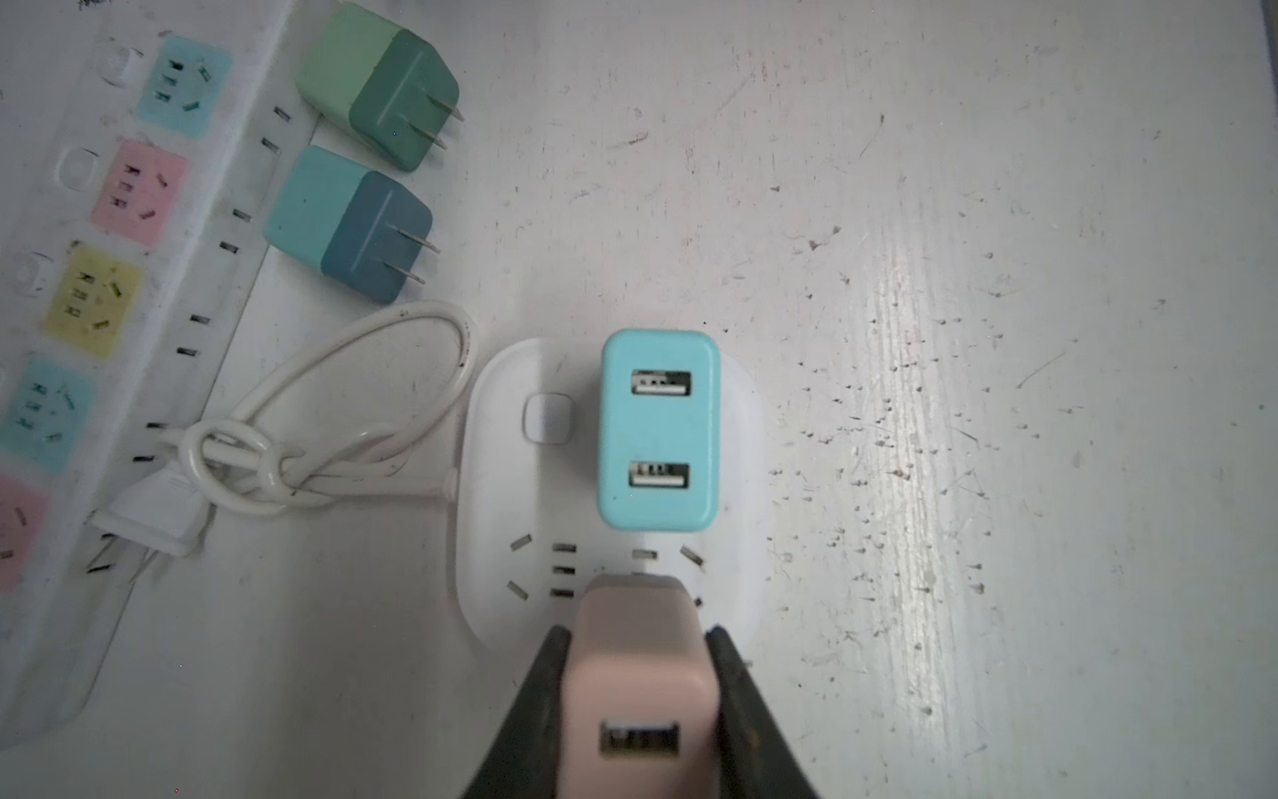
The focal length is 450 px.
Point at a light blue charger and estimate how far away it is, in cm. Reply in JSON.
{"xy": [657, 428], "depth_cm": 9.4}
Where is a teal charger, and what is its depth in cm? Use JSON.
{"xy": [347, 222], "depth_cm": 16.4}
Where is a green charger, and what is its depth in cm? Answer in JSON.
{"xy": [377, 84], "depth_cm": 16.8}
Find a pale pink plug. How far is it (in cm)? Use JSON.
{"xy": [639, 678], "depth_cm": 7.0}
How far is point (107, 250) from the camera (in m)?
0.170
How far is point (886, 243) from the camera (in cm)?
16.8
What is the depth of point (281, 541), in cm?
18.3
